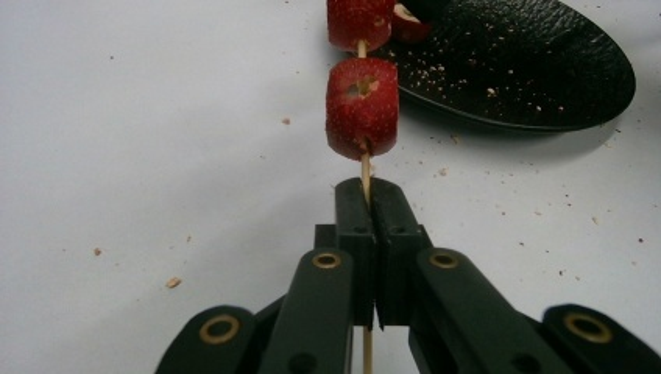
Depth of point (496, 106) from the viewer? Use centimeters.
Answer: 19.6 cm
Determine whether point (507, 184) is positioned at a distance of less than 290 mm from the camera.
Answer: Yep
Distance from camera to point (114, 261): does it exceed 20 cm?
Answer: Nope
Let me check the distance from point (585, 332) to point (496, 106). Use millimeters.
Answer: 167 mm
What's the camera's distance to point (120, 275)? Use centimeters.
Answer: 13.0 cm
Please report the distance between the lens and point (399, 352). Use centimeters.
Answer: 12.3 cm
